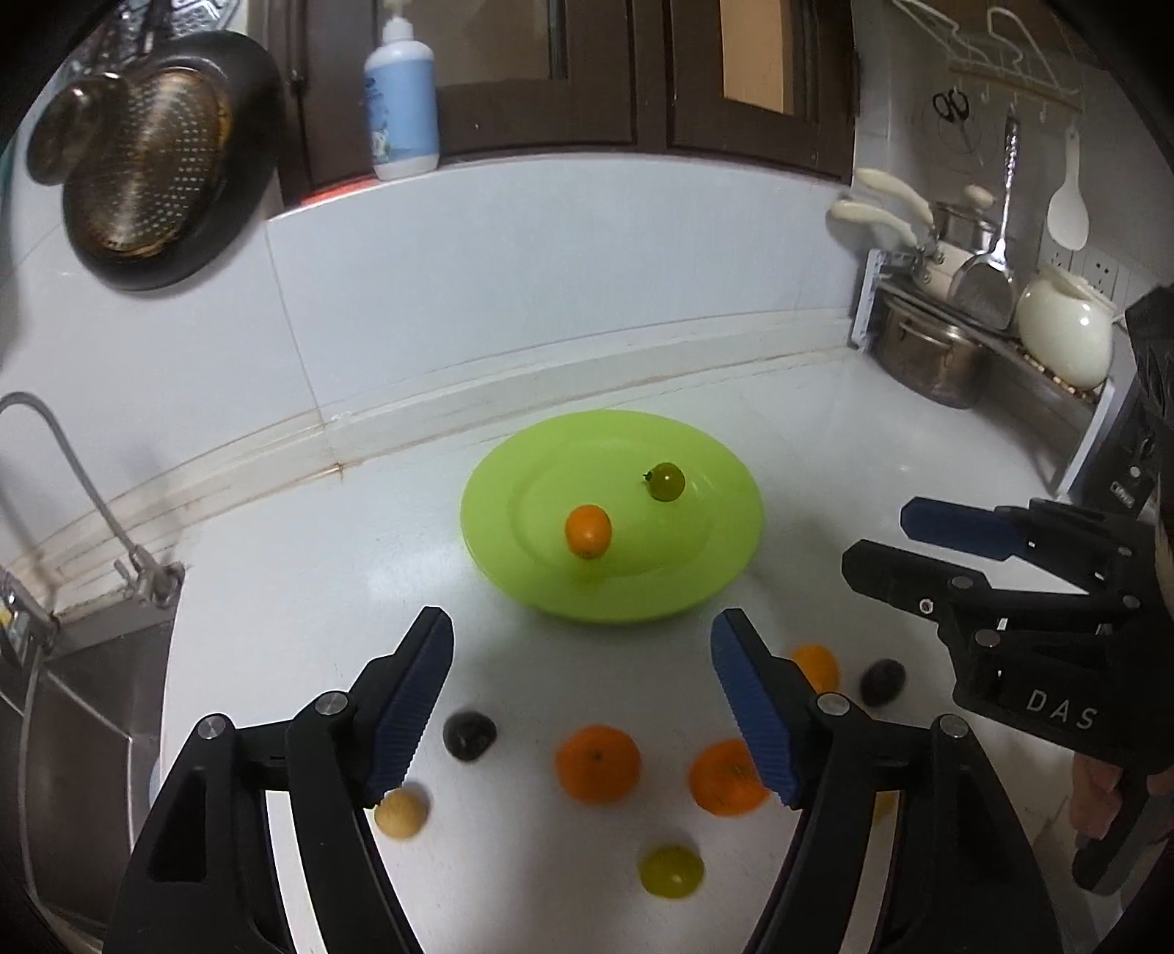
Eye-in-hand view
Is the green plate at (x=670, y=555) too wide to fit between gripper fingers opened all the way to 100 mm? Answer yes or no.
yes

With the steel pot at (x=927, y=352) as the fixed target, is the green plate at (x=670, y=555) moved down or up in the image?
up

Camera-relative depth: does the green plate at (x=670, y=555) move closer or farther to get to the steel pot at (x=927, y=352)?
farther

